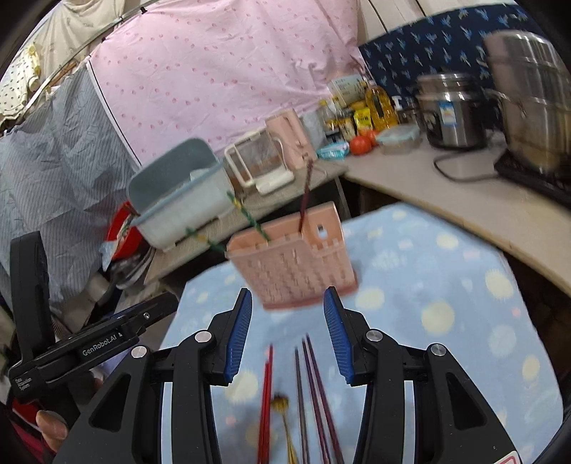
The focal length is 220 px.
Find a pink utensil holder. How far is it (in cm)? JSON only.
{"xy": [298, 264], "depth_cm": 33.3}
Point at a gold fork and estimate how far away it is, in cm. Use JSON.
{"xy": [284, 421], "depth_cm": 22.2}
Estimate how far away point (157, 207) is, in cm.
64.3
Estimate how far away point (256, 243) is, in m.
0.393
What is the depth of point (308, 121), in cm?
98.3
